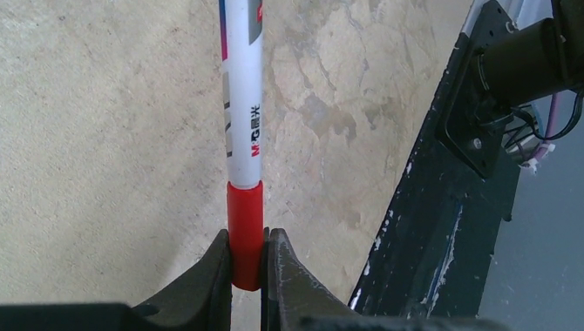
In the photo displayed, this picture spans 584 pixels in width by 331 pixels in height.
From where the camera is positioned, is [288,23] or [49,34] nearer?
[49,34]

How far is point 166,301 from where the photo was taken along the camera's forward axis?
0.08 metres

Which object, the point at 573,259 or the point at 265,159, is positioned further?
the point at 573,259

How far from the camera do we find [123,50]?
191 mm

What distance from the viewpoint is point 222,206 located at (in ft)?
0.67

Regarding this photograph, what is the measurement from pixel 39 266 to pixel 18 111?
0.07m

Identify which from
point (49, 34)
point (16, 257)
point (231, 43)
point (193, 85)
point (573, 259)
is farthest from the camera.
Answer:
point (573, 259)

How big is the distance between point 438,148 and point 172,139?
0.717 feet

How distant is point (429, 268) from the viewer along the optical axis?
276mm

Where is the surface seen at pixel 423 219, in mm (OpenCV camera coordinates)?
(99, 41, 285)

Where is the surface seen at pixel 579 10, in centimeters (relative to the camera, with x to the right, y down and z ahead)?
(20.0, -10.8, 26.9)

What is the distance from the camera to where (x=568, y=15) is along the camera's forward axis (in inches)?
11.00

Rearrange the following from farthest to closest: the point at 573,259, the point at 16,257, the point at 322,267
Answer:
the point at 573,259 → the point at 322,267 → the point at 16,257

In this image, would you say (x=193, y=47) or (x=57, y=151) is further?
(x=193, y=47)

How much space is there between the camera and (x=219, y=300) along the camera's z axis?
0.278 ft

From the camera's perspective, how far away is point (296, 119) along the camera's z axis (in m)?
0.24

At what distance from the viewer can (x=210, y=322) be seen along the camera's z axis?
0.237ft

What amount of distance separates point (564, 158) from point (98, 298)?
477mm

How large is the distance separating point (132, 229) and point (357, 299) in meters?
0.14

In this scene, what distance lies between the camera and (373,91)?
290mm

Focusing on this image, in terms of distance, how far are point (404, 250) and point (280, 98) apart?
5.45 inches

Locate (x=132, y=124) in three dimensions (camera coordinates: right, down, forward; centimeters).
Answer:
(-8.1, -2.1, 18.6)

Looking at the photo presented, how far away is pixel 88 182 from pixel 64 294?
0.05 meters
